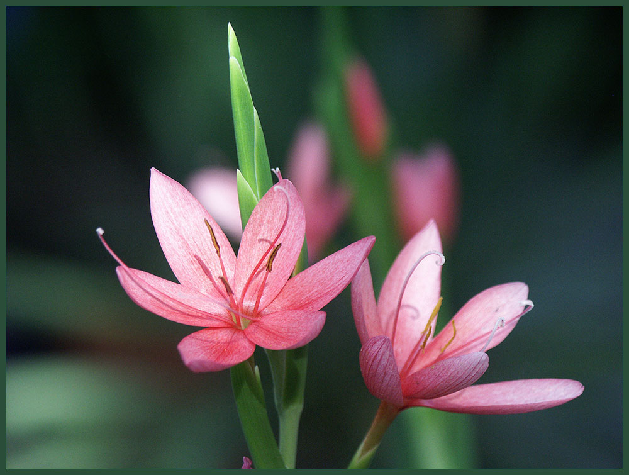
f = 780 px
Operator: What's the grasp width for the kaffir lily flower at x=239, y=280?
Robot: approximately 4.9 centimeters
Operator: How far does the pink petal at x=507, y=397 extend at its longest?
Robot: approximately 3.5 centimeters
